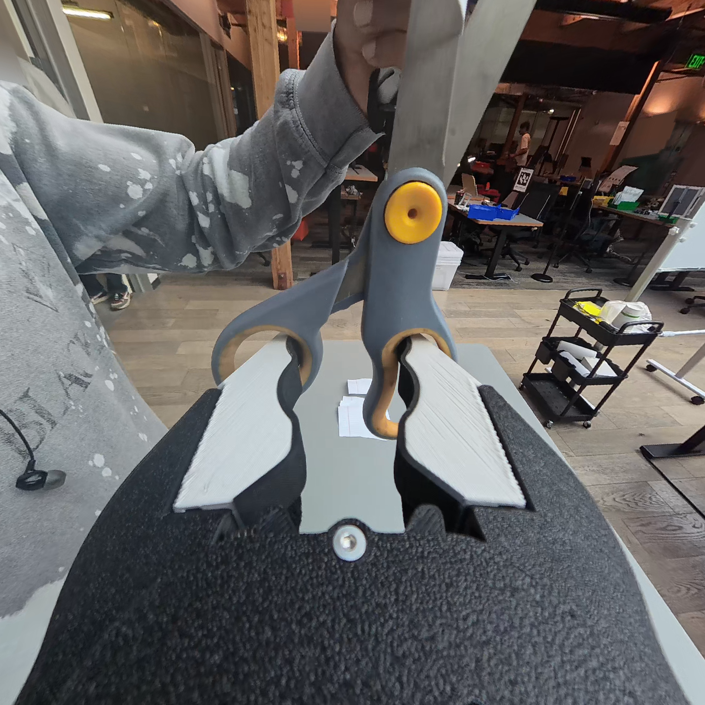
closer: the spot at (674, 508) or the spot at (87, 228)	The spot at (87, 228).
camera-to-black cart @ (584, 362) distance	170 centimetres.
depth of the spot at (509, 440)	8 centimetres.
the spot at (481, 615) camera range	4 centimetres.
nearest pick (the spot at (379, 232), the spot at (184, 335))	The spot at (379, 232).
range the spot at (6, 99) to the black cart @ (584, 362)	218 centimetres.
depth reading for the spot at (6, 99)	23 centimetres.
